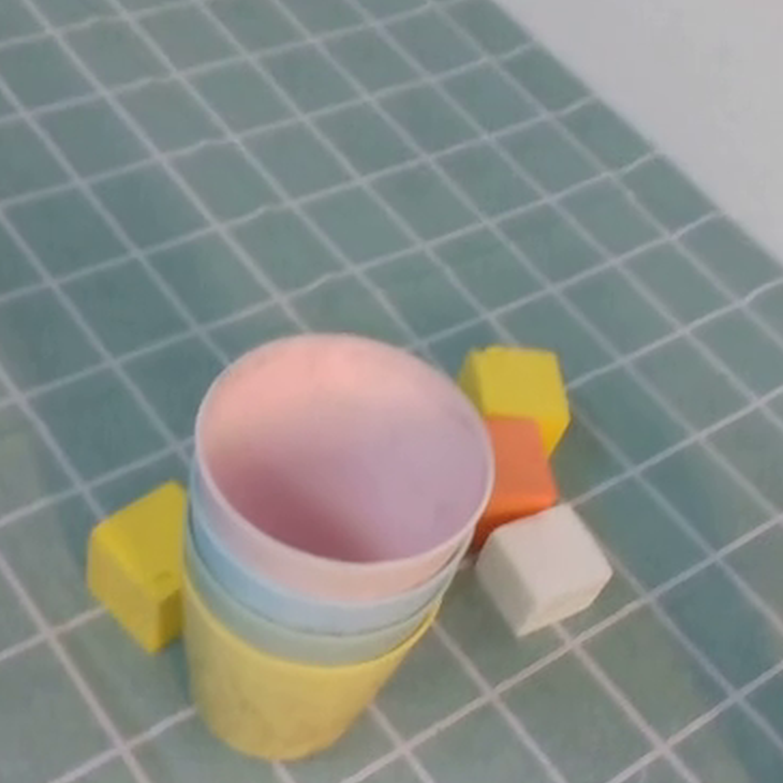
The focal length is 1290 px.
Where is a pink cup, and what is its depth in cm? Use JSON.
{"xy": [344, 464], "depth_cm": 38.2}
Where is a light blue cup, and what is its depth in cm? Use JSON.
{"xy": [320, 648], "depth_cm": 34.6}
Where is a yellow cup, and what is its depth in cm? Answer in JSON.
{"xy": [269, 706], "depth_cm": 38.1}
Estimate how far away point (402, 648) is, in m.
0.369
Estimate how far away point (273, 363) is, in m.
0.347
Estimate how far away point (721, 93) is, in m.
0.656
